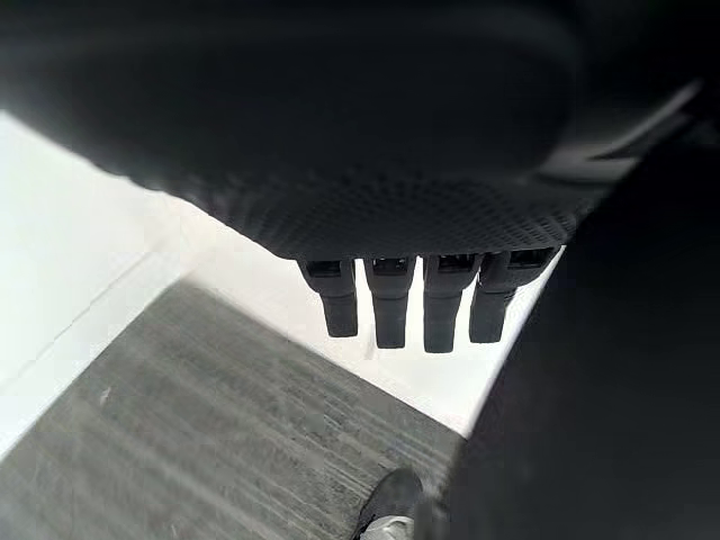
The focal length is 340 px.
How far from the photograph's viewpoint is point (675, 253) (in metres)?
0.056

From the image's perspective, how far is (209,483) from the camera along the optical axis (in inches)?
20.14

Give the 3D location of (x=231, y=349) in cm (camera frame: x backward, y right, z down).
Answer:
(-58.1, -24.9, 11.2)

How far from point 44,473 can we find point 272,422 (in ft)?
1.051

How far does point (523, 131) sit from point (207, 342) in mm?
623

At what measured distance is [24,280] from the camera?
0.466 m

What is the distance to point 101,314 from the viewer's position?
0.554 metres

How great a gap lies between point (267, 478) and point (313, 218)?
0.577 metres

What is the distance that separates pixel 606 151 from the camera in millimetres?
53

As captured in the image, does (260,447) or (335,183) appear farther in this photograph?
(260,447)

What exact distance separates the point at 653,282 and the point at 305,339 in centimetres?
57.4

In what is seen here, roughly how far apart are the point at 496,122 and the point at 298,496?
607 millimetres

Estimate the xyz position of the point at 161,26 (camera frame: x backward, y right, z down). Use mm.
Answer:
(-39, -25, -30)

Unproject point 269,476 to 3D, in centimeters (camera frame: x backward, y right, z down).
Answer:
(-52.8, -16.7, 29.8)

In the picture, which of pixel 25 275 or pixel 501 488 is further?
pixel 25 275

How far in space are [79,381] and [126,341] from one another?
0.273 ft

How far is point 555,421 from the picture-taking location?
2.61 inches

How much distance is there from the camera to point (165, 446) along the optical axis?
0.518 meters

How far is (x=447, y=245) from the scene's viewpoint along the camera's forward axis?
7.8 centimetres

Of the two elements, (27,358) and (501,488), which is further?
(27,358)

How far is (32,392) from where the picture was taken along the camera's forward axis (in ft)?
1.650
